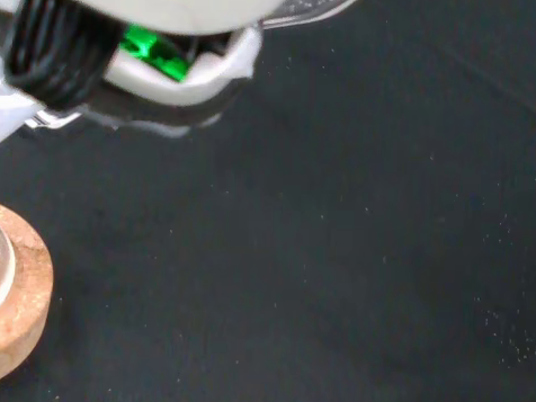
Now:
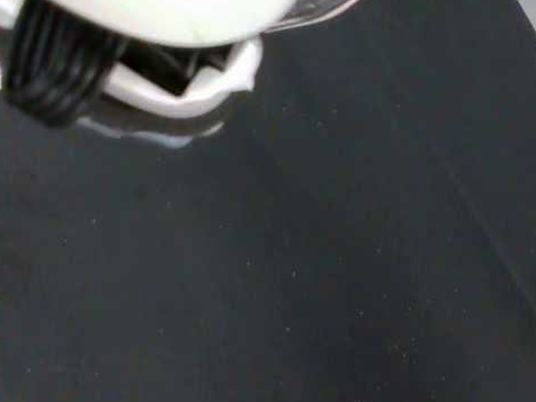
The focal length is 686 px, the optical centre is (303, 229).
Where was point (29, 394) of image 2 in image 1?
[189, 400]
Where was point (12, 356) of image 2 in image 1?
[159, 373]
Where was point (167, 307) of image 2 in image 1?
[270, 281]
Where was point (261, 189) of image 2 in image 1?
[302, 146]
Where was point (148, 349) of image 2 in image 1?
[271, 323]
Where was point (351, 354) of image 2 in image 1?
[451, 258]
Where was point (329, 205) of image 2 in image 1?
[368, 136]
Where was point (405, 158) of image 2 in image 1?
[417, 65]
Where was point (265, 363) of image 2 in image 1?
[378, 296]
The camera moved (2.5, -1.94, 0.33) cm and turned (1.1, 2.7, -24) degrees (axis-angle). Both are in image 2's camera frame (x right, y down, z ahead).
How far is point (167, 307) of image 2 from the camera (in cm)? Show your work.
Same point in image 1: (270, 281)
Lens distortion: small
With the camera's turn undone = (270, 281) rotated by (-1.1, -2.7, 24) degrees = (217, 269)
Parallax in x = 217 − 167 = 50 px
Pixels from centre = 217 − 303 = -86 px
Depth = (focal length × move right − pixels from centre × move ahead) / parallax = (686 × 2.5 − (-86) × 0.33) / 50 = (1715 − (-28.38)) / 50 = 1743.38 / 50 = 34.9 cm
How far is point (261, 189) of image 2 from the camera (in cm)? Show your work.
Same point in image 1: (302, 146)
Lens distortion: small
With the camera's turn undone = (302, 146) rotated by (-1.1, -2.7, 24) degrees = (302, 159)
Parallax in x = 302 − 261 = 41 px
Pixels from centre = 302 − 303 = -1 px
Depth = (focal length × move right − pixels from centre × move ahead) / parallax = (686 × 2.5 − (-1) × 0.33) / 41 = (1715 − (-0.33)) / 41 = 1715.33 / 41 = 41.8 cm
